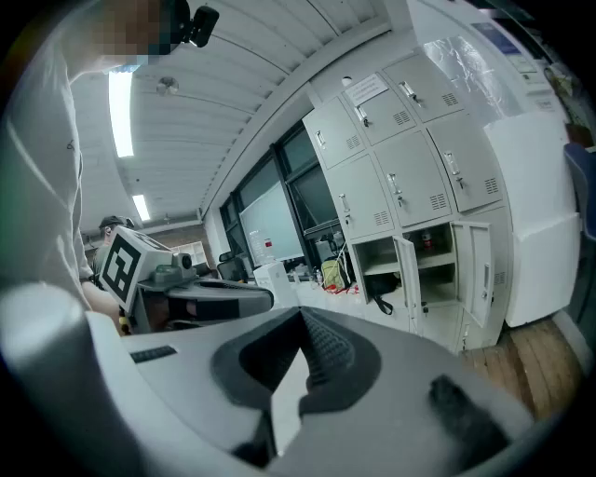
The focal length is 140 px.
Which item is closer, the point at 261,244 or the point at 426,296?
the point at 426,296

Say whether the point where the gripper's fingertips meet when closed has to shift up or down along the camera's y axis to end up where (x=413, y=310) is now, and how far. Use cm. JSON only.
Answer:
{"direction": "down", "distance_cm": 28.5}

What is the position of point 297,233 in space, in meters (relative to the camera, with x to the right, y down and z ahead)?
(-0.025, -0.063, 1.978)

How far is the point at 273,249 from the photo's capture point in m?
2.532

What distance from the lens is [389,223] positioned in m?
0.656

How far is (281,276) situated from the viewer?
66.94 inches

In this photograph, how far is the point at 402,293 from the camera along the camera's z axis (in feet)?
2.560

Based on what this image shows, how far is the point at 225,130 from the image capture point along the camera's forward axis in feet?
5.788

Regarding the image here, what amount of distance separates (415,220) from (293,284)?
1890 mm

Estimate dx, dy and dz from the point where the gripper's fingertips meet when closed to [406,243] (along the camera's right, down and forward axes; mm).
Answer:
(406, -31, 345)

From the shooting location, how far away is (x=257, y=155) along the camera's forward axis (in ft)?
7.304

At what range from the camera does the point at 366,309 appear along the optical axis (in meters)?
0.815

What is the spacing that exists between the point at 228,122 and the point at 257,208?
155.8cm

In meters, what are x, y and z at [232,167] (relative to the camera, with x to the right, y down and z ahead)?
(-1.287, -1.358, 2.398)

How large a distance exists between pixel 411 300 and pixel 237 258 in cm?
313.3

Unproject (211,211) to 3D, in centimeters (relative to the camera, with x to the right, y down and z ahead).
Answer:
(-247.3, -75.9, 358.3)

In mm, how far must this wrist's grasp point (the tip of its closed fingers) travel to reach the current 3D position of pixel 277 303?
1659

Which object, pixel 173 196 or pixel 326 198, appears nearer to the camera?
pixel 326 198

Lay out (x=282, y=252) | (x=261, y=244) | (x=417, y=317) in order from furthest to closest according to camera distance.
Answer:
1. (x=282, y=252)
2. (x=261, y=244)
3. (x=417, y=317)

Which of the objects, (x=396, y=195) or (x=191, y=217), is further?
(x=191, y=217)

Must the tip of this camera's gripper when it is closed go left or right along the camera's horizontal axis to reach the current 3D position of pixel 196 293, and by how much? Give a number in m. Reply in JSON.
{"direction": "left", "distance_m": 0.092}

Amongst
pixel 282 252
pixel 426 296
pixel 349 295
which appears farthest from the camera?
pixel 282 252

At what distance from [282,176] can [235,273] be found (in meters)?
2.085

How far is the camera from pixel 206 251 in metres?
3.910

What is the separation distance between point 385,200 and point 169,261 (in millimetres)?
822

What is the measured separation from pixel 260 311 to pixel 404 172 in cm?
79.5

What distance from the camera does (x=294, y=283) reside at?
2.164 meters
